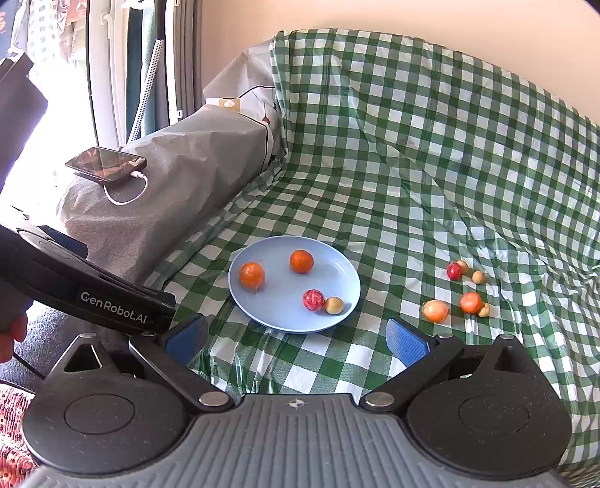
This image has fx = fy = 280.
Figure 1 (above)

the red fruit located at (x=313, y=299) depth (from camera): 380 millimeters
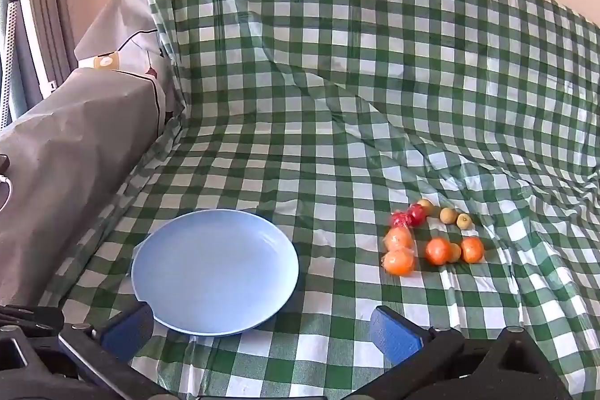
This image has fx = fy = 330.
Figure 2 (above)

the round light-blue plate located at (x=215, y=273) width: 195 millimeters
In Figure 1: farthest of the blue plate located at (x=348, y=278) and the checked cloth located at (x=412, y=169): the checked cloth
